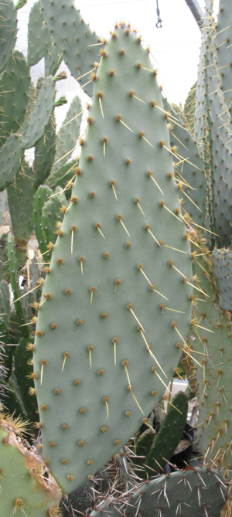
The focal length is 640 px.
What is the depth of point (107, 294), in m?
0.56
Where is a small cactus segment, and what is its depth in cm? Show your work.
Pixel: (115, 277)
Endpoints: (73, 489), (138, 37)
Size in pixels = √((138 - 73)² + (489 - 37)²) = 457 px
Real size ≈ 40.0 cm
Distance = focal length × real size / size in pixels = 640 × 40.0 / 457 = 56.0 cm
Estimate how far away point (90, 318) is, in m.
0.56
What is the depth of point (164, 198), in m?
0.58
